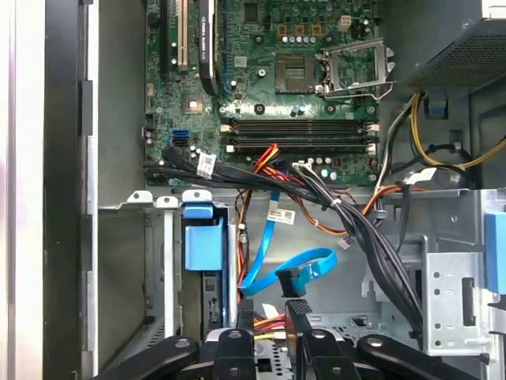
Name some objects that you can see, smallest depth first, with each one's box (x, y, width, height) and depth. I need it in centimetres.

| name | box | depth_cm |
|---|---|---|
| blue plastic latch | [485, 212, 21, 82] | 17.5 |
| blue plastic latch | [183, 203, 30, 16] | 18.2 |
| metal drive bracket | [424, 253, 82, 126] | 18.3 |
| blue plastic latch | [185, 218, 39, 53] | 18.6 |
| metal drive bracket | [182, 189, 31, 14] | 18.7 |
| yellow cable | [411, 93, 95, 76] | 31.1 |
| green motherboard | [144, 0, 233, 187] | 33.1 |
| blue plastic latch | [428, 101, 19, 18] | 34.0 |

